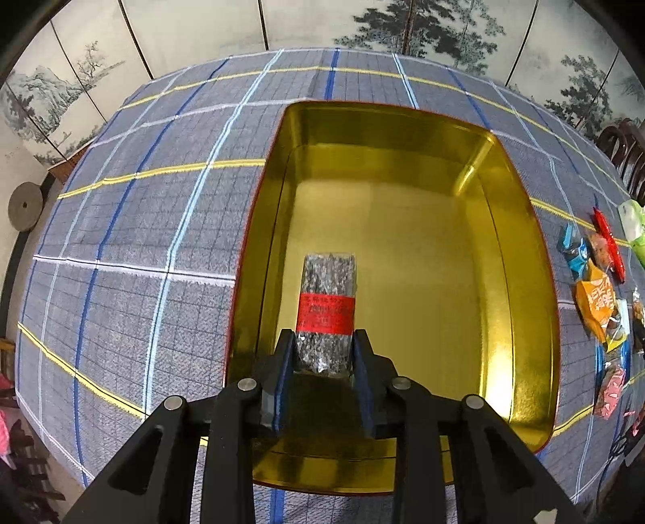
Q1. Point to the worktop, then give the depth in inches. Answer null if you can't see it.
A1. (x=133, y=226), 7.0 inches

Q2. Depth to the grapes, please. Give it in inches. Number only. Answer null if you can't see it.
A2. null

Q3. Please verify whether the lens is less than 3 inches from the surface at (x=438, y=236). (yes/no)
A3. No

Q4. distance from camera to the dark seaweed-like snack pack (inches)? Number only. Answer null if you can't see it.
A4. 4.4

